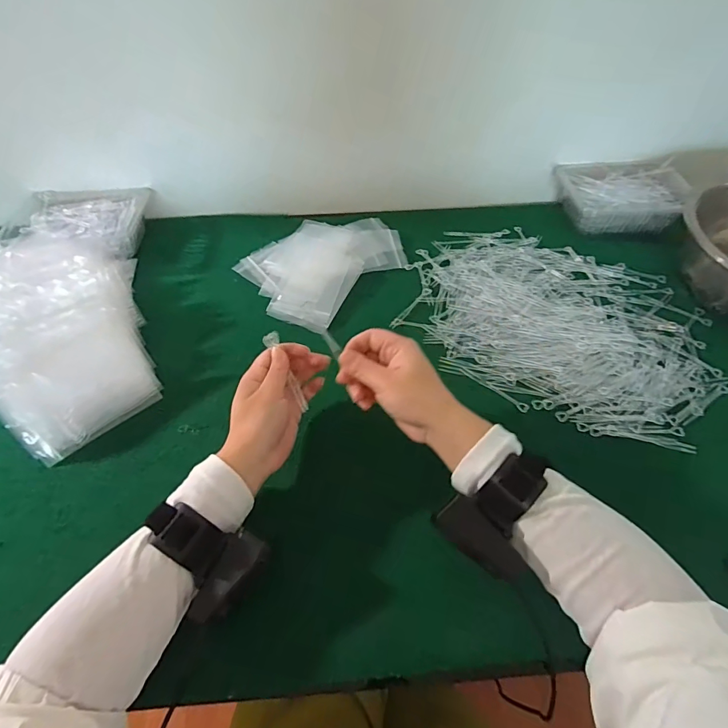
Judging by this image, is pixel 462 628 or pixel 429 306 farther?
pixel 429 306

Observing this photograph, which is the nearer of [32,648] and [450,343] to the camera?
[32,648]

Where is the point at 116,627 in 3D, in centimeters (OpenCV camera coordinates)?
(-16.6, 17.7, 29.1)

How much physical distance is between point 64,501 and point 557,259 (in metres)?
0.65

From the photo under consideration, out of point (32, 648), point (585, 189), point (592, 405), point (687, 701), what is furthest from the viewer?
point (585, 189)

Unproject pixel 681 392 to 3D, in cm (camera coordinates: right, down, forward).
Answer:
(34.8, 3.1, 45.6)

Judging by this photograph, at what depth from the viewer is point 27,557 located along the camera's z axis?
15.27 inches

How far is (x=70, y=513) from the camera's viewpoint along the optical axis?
1.337ft

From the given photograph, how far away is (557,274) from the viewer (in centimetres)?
57.4

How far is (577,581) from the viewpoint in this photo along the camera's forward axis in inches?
11.98

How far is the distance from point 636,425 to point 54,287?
2.117 ft

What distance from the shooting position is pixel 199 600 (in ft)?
1.06

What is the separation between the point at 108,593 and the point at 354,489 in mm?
271

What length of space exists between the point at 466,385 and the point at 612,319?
210 millimetres

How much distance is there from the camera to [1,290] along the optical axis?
47.5 centimetres

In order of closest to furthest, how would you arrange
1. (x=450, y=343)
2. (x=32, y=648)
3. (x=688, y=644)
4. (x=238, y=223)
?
(x=688, y=644), (x=32, y=648), (x=450, y=343), (x=238, y=223)

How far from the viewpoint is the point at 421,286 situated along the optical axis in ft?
1.88

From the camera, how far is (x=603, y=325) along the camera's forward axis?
1.677 feet

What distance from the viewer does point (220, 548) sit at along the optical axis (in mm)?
341

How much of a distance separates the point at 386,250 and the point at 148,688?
53.5 cm

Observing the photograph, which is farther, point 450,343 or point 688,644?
point 450,343

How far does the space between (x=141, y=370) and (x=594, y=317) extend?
53.6 centimetres

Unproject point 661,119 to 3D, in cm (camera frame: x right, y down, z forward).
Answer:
(115.6, -94.9, 161.5)
